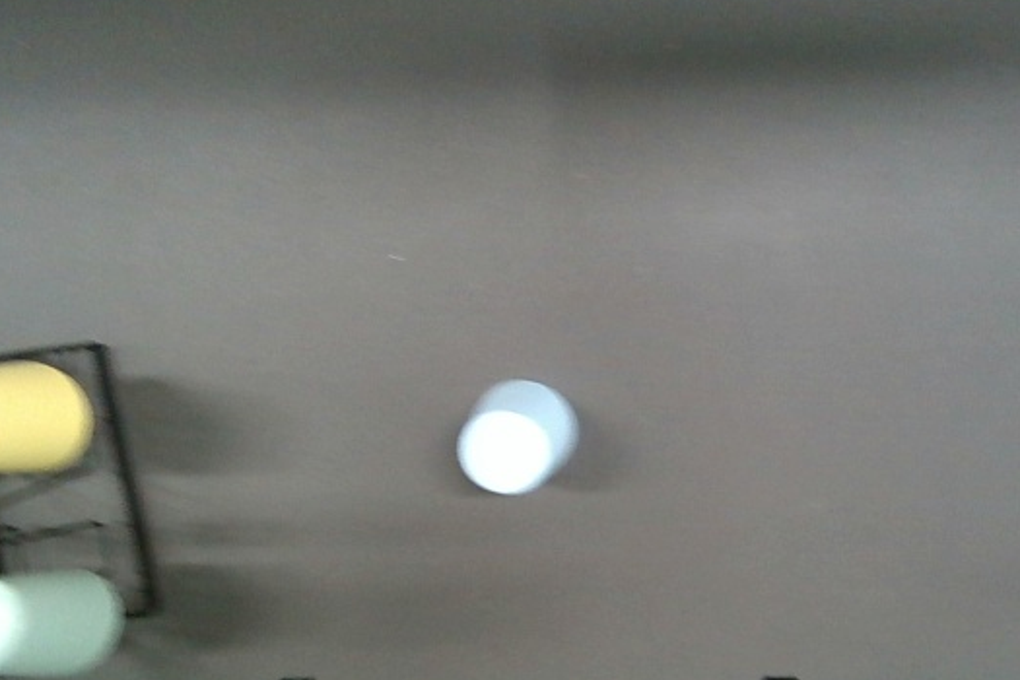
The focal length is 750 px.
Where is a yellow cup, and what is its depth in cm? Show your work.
Location: (18, 416)
Endpoints: (20, 362), (20, 471)
Apparent size = 471 - 362 = 109 px
Physical size ≈ 7.4 cm
Depth = focal length * physical size / apparent size = 750 * 7.4 / 109 = 50.9 cm
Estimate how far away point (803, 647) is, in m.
0.606
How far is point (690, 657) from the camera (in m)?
0.611
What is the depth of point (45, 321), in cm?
58.3
